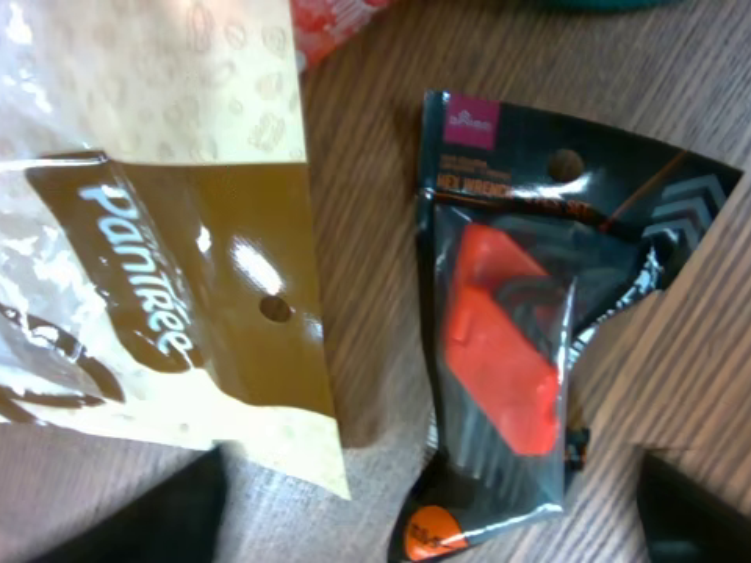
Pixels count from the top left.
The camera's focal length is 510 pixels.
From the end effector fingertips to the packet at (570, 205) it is 0.074 metres.
